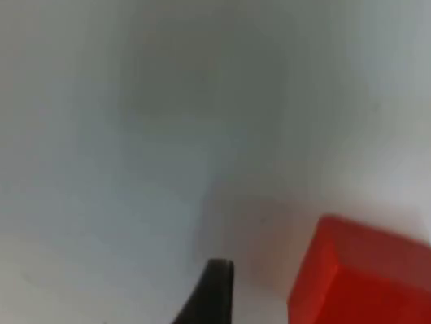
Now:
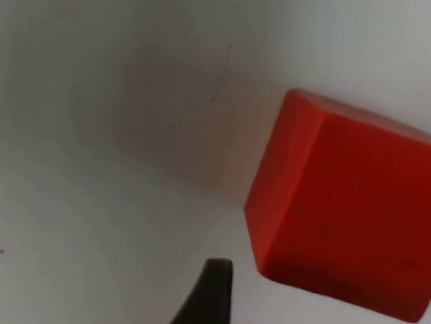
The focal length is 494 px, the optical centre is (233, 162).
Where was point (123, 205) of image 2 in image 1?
hidden
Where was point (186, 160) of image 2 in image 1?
[242, 262]
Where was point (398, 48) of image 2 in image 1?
[413, 183]
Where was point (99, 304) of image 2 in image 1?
out of view
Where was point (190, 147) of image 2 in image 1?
[245, 253]
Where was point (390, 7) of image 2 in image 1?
[406, 152]
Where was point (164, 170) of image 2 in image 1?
hidden
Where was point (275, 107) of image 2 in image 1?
[312, 224]
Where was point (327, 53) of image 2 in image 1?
[354, 185]
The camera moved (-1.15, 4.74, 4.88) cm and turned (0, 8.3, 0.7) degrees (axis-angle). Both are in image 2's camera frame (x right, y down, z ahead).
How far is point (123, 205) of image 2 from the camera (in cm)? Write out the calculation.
Match in image 1: hidden, so can't triangulate
Estimated depth: about 18.3 cm
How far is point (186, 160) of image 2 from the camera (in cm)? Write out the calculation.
Match in image 1: (242, 262)
Lens distortion: small
Corrected for the turn = (242, 262) rotated by (0, -8.3, -0.7) degrees = (171, 263)
Shift in y = 263 - 160 = 103 px
Pixels from centre = 263 - 162 = 101 px
Depth = (focal length * move down - pixels from centre * move ahead) / shift = (494 * 4.74 - 101 * 4.88) / 103 = (2341.56 - 492.88) / 103 = 1848.68 / 103 = 17.9 cm
